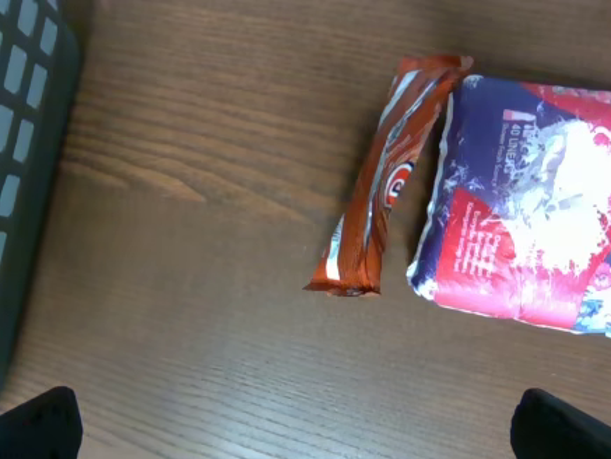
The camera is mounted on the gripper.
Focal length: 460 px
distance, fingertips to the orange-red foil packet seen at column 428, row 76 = 25.5 cm.
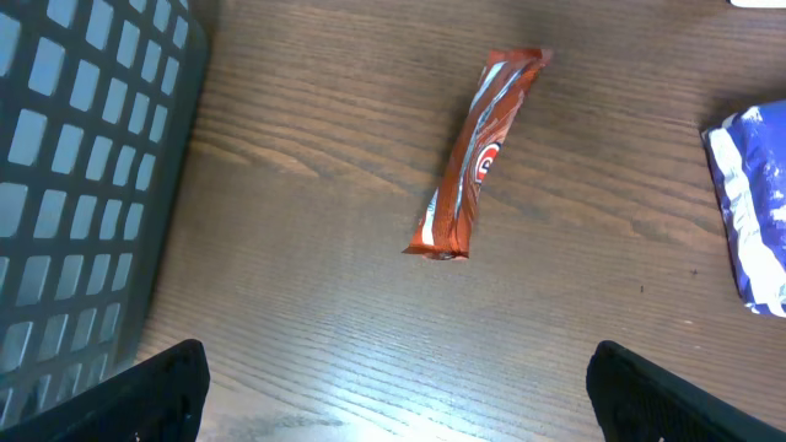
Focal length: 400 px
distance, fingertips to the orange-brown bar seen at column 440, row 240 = 17.7 cm.
